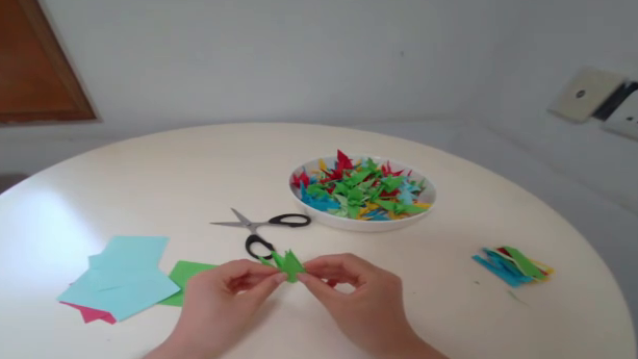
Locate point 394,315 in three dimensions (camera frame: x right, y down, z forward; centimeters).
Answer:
(5.9, 13.6, 23.5)

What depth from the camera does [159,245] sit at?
14.51 inches

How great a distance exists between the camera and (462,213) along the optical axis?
1.579ft

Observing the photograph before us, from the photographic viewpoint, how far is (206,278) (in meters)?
0.233

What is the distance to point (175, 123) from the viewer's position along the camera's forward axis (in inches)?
32.29

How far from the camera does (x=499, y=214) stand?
49.1 centimetres

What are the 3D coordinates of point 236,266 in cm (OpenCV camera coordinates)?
(-6.7, 9.3, 25.5)

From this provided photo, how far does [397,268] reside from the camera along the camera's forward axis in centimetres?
37.6

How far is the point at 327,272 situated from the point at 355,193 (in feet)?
0.582

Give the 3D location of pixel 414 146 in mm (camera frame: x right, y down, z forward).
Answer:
(178, -73, 713)

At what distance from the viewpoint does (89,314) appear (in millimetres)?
265

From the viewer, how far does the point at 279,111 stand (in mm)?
850

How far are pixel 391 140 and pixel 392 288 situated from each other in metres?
0.533

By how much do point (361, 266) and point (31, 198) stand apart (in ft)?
1.584

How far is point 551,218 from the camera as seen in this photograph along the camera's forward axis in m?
0.493
